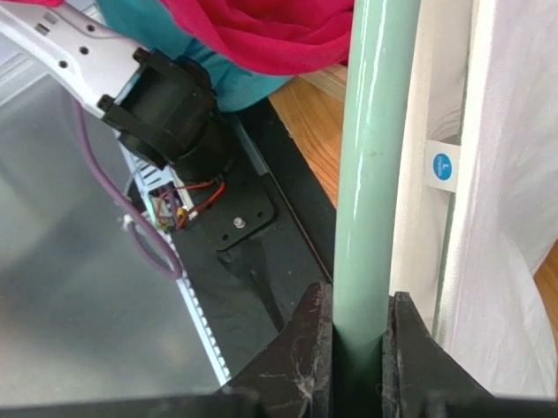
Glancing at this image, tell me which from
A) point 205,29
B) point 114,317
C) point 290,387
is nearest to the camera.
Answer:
point 290,387

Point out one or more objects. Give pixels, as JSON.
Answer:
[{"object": "green hanger", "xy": [380, 117]}]

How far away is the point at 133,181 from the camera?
25.32 inches

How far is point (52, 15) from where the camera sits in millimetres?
450

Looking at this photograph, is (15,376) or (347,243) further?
(15,376)

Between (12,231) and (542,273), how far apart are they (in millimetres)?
561

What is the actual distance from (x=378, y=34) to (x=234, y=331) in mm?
456

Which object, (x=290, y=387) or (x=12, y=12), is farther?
(x=12, y=12)

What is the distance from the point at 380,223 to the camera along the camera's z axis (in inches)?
3.94

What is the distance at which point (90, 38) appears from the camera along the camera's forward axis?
459 mm

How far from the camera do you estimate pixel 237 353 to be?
51.4cm

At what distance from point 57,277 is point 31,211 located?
95 mm

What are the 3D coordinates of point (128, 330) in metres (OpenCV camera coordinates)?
(-0.141, 0.117, 0.572)

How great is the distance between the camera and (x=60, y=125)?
2.350ft

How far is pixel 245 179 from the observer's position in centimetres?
57.6

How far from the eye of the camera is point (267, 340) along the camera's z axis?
0.51 metres

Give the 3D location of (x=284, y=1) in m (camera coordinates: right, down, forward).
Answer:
(0.007, -0.171, 0.481)

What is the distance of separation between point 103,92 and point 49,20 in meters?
0.06
